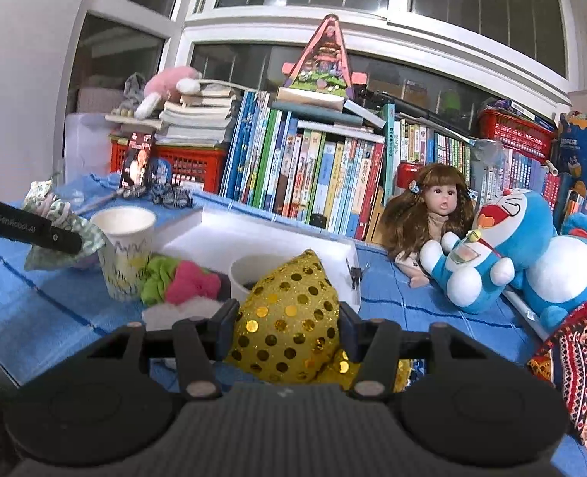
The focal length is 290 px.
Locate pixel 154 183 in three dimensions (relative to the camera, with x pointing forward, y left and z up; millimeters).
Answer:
(655, 349, 139)

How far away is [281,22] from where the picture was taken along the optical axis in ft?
2.33

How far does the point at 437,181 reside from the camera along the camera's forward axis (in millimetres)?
489

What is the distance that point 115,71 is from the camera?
24.70 inches

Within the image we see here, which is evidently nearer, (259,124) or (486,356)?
(486,356)

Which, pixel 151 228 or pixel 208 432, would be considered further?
pixel 151 228

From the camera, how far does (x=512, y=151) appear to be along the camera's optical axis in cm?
52.4

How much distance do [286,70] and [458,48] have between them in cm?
50.1

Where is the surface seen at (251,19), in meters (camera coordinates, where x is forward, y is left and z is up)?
(0.713, 0.128, 0.696)

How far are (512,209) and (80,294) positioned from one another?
59.4 cm

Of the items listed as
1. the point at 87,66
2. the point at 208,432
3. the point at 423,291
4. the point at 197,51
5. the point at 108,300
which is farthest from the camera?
the point at 197,51

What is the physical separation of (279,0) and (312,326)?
1.09m

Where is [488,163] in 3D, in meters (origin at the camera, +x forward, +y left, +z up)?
(0.519, -0.436, 0.166)

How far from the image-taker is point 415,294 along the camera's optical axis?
0.43 meters

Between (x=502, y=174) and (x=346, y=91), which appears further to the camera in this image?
(x=346, y=91)

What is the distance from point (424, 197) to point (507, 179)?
0.26 m

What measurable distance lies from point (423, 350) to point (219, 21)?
3.444ft

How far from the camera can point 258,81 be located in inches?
34.84

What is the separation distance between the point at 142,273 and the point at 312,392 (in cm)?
28.4

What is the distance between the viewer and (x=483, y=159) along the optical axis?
0.54 meters

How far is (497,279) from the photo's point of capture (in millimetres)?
314

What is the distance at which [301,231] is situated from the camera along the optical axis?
52.6cm

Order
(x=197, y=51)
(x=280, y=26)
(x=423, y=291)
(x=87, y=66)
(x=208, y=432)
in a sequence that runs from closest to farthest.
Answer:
(x=208, y=432)
(x=423, y=291)
(x=87, y=66)
(x=280, y=26)
(x=197, y=51)
